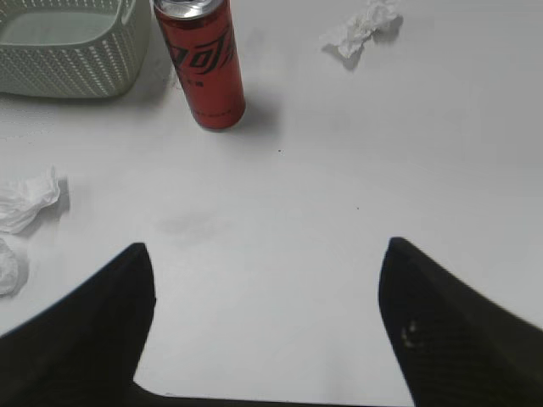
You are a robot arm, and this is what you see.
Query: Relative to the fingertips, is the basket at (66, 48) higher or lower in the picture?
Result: higher
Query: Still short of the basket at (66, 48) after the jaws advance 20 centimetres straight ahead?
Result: yes
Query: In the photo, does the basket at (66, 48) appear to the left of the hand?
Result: yes
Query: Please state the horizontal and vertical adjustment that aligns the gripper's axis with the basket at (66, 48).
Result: left by 16.7 centimetres, then up by 3.3 centimetres
